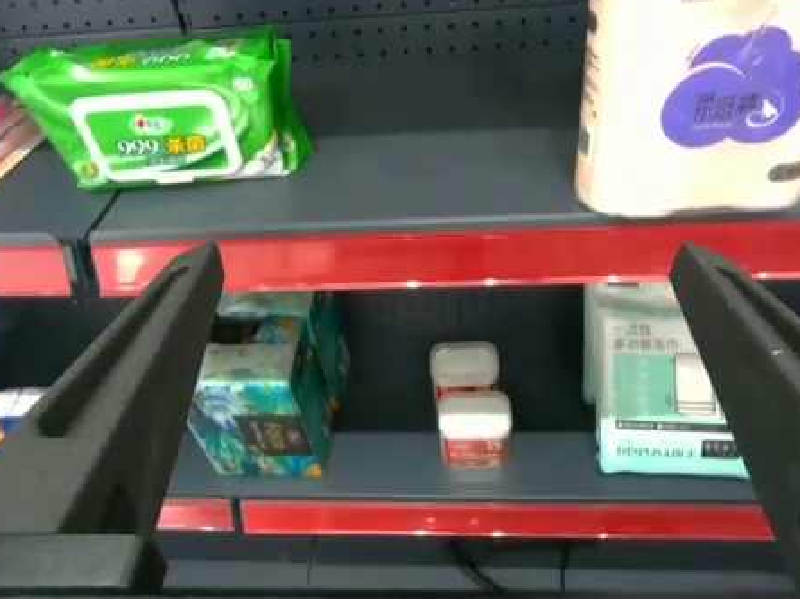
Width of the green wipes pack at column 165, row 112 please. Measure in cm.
10.8 centimetres
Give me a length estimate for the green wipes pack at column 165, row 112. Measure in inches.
7.4 inches
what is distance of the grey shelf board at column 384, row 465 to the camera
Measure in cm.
71.5 centimetres
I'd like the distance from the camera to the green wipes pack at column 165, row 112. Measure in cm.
42.9 centimetres
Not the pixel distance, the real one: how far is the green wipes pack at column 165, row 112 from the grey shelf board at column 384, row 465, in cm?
47.2 centimetres
